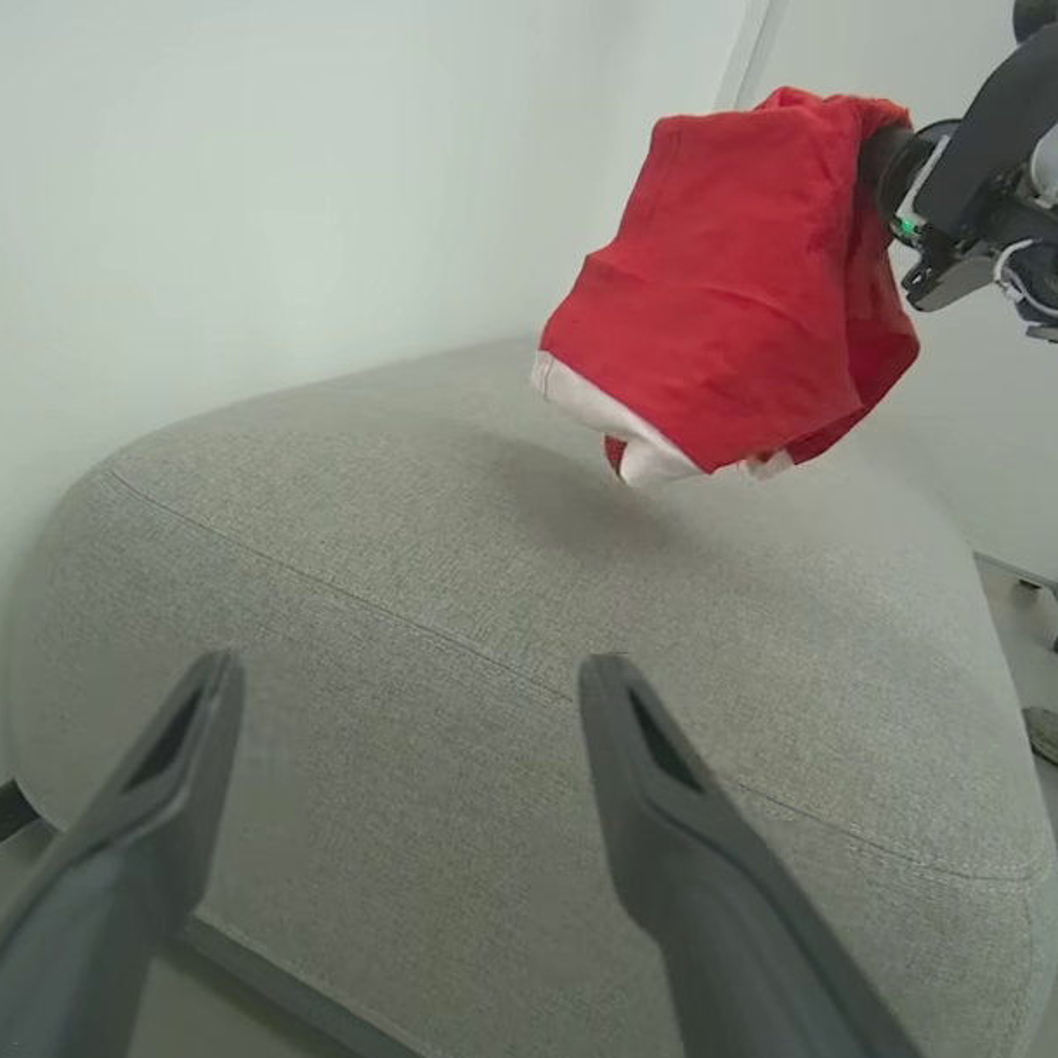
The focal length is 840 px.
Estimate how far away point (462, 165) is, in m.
0.764
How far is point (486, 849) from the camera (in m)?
0.388
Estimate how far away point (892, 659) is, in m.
0.426
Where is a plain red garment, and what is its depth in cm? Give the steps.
Pixel: (732, 323)
Opposite edges: (675, 444), (864, 99)
Size in pixels = √((864 − 675)² + (444 − 99)²) = 393 px
Actual size ≈ 17.0 cm
Depth = focal length × actual size ÷ size in pixels = 840 × 17.0 ÷ 393 = 36.3 cm
